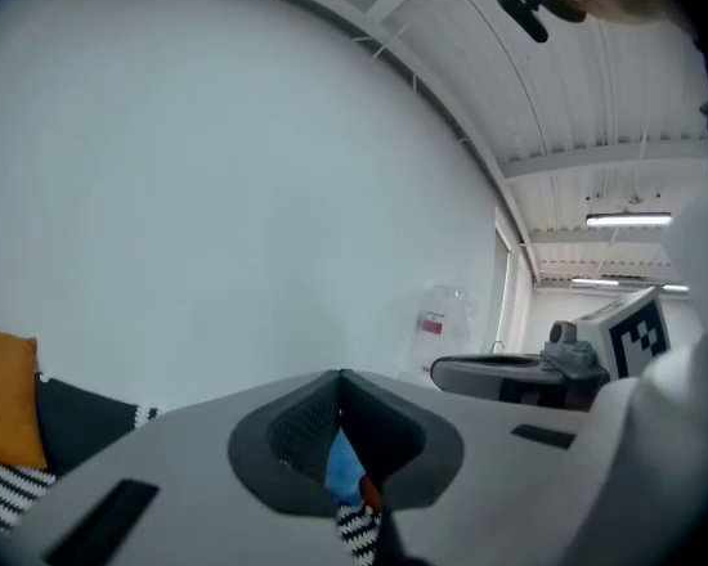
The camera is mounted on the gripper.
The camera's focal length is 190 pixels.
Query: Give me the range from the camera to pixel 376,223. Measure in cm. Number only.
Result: 87.9
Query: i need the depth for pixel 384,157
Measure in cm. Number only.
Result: 90.4
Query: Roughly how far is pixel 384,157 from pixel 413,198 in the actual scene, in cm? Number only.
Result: 29.0
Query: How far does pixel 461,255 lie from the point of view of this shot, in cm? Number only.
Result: 143.5
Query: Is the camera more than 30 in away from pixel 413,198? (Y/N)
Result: Y
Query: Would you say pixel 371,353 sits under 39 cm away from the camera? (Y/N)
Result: N
